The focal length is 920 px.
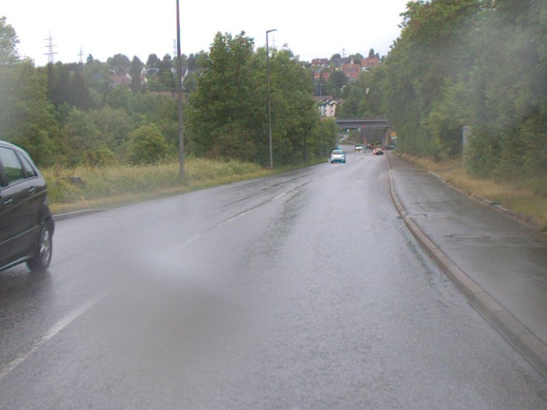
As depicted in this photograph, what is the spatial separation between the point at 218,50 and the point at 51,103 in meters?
12.6

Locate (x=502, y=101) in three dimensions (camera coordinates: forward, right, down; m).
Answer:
(26.20, 6.57, -2.82)

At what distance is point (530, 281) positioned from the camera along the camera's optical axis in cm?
1014

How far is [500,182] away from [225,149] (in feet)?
130

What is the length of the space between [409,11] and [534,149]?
49.4m

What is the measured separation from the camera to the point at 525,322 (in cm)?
776

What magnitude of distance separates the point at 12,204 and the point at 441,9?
166 ft

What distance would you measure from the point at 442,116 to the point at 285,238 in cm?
3912

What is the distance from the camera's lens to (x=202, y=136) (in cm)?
6792

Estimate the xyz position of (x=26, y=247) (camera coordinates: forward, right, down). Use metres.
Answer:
(10.22, -2.74, 0.44)

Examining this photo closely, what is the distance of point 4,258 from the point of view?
33.1ft

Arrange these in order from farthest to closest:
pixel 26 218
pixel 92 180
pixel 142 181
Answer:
pixel 142 181, pixel 92 180, pixel 26 218

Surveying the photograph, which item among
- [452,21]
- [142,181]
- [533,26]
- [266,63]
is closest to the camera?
[533,26]

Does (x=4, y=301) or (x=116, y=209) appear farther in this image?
(x=116, y=209)

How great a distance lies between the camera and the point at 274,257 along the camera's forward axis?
13.3 m

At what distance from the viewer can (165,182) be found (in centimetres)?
3503

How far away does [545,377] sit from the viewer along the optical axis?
21.0ft

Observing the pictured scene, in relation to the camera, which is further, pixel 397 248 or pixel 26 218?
pixel 397 248

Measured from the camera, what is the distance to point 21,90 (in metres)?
61.0

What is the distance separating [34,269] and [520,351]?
6.29m

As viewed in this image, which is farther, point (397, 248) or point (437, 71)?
point (437, 71)

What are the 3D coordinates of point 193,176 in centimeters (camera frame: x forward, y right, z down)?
(4180, -367, -125)

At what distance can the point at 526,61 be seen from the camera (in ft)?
75.9
